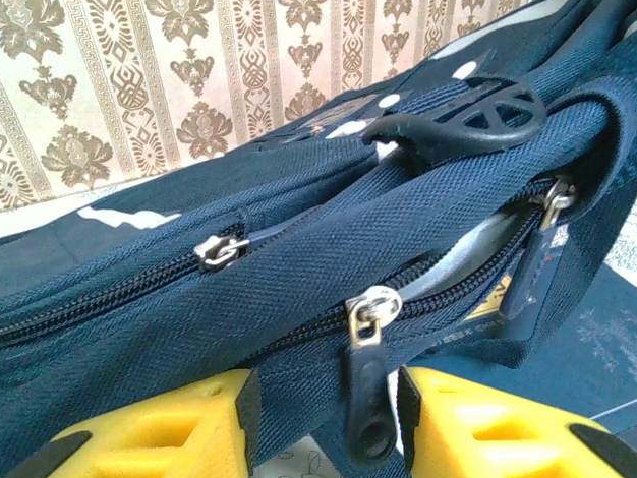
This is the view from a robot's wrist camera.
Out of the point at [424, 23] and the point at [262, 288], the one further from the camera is the point at [424, 23].
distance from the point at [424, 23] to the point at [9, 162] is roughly 54 centimeters
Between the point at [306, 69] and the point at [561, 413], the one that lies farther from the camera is the point at [306, 69].
